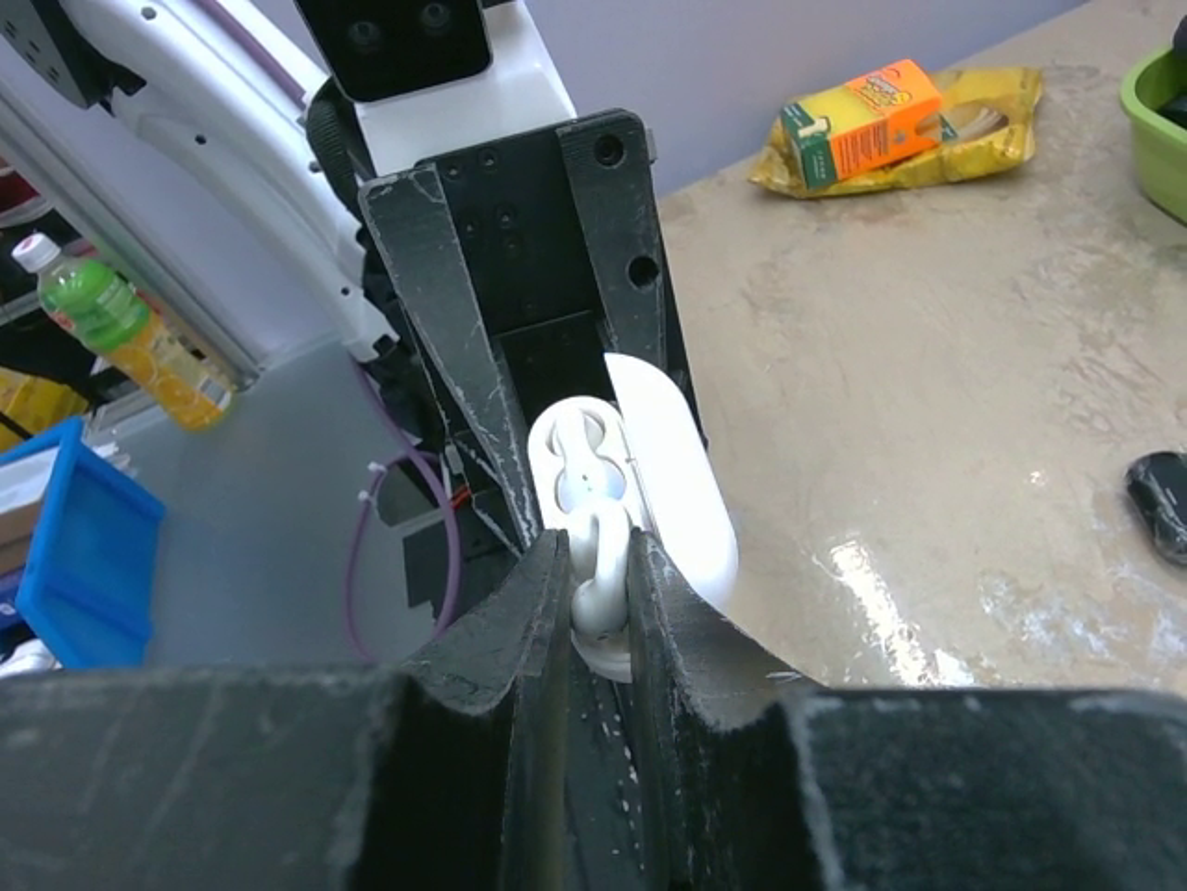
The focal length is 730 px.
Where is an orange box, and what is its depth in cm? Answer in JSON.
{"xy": [880, 119], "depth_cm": 59.5}
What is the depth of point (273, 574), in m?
0.591
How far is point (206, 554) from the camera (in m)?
0.634
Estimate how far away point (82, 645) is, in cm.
51.6
